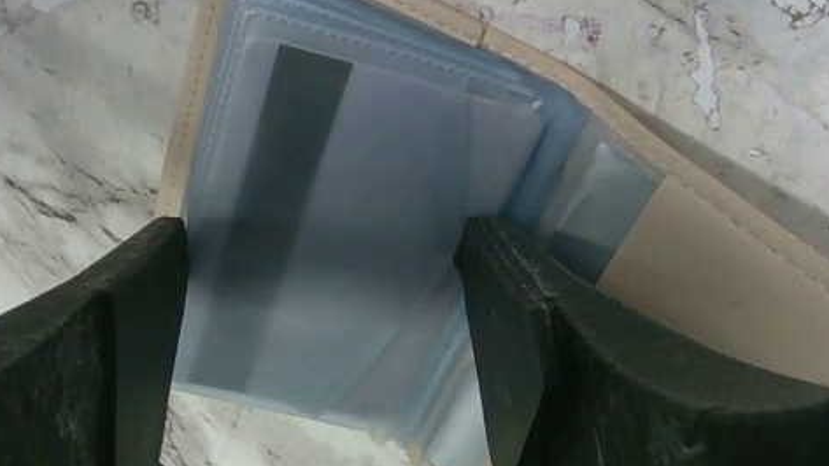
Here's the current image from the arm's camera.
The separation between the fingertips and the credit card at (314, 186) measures 1.2cm.
